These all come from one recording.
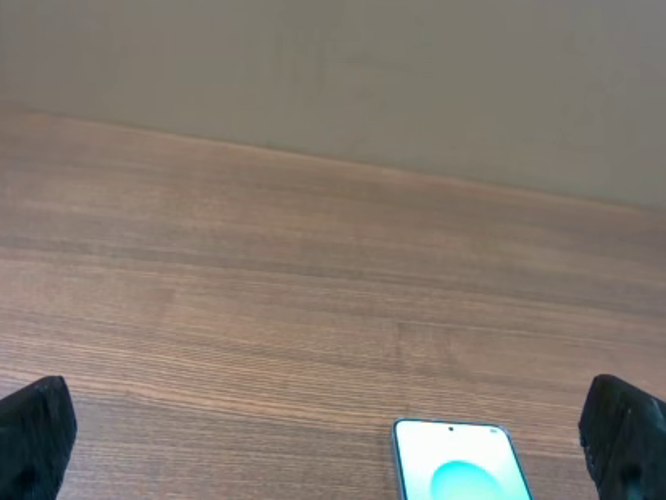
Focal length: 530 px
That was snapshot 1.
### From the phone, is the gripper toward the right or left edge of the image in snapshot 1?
Left

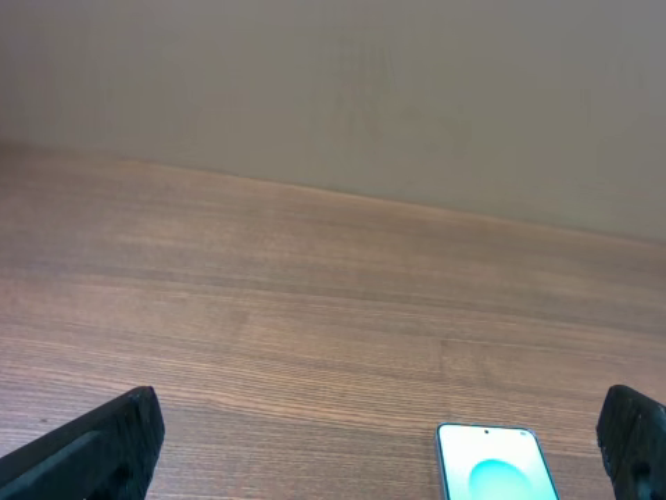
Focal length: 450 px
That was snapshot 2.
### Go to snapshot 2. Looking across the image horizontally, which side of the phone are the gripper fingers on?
Left

